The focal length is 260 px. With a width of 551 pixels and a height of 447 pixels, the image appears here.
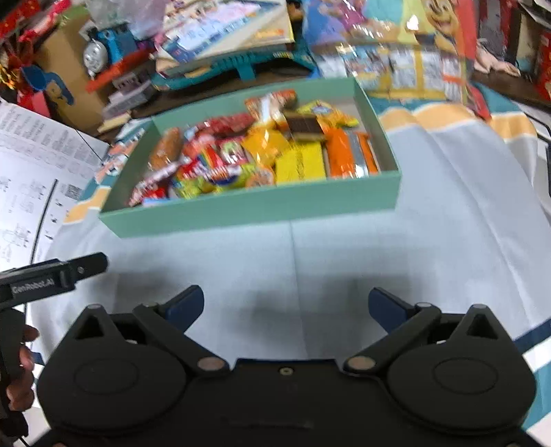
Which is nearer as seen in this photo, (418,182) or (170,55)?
(418,182)

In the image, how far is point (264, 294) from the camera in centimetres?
24.0

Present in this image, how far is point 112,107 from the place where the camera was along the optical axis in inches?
21.96

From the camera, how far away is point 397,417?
0.118ft

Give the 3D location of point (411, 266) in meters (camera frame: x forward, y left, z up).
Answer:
(0.224, -0.122, -0.039)

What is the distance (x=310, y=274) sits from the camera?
0.24 meters

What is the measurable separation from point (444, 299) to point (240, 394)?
0.22 m

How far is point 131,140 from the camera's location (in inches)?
19.80

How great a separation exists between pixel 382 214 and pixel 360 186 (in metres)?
0.05

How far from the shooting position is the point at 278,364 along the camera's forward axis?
0.184ft

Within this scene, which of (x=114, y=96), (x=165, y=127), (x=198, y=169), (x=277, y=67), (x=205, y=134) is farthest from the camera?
(x=114, y=96)

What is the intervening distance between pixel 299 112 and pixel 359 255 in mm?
244

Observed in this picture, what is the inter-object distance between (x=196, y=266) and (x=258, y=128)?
199mm

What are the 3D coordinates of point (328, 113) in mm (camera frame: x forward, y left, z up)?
(351, -64, 169)

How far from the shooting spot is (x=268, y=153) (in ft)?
1.00

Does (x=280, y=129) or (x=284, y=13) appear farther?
(x=284, y=13)

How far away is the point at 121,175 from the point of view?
330 mm

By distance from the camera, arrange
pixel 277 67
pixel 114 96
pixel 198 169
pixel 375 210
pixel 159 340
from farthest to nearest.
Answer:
pixel 114 96 → pixel 277 67 → pixel 198 169 → pixel 375 210 → pixel 159 340

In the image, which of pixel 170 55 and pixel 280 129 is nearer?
pixel 280 129

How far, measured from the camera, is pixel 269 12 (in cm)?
40.3

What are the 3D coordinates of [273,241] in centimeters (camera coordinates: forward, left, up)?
(27.2, 1.3, -1.6)

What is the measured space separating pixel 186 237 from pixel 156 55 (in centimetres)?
62.7

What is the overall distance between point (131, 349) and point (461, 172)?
1.203 feet
